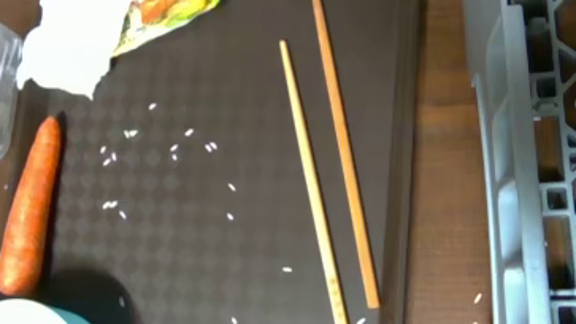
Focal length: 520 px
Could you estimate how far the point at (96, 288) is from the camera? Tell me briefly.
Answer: In this image, the depth of the point at (96, 288) is roughly 14.5 in.
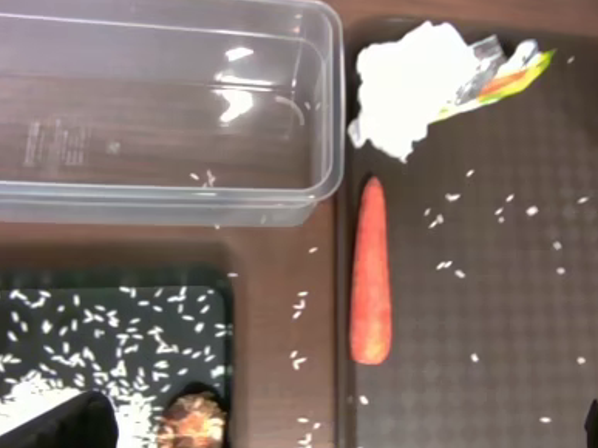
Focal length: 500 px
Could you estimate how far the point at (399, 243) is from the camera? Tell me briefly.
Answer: In this image, the depth of the point at (399, 243) is roughly 14.8 in.
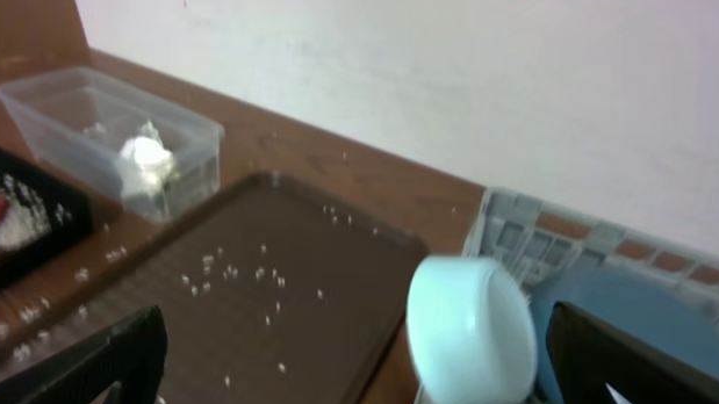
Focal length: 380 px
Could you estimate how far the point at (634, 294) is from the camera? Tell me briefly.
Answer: In this image, the depth of the point at (634, 294) is roughly 13.6 in.
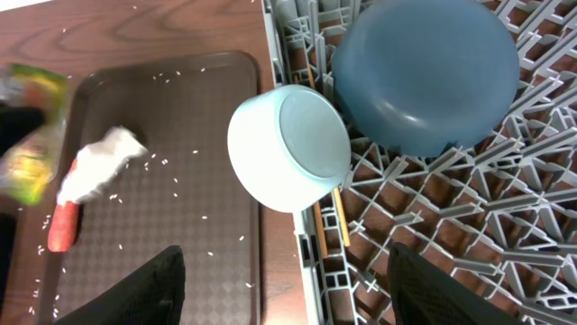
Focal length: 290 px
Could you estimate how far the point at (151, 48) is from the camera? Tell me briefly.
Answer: In this image, the depth of the point at (151, 48) is roughly 18.9 in.
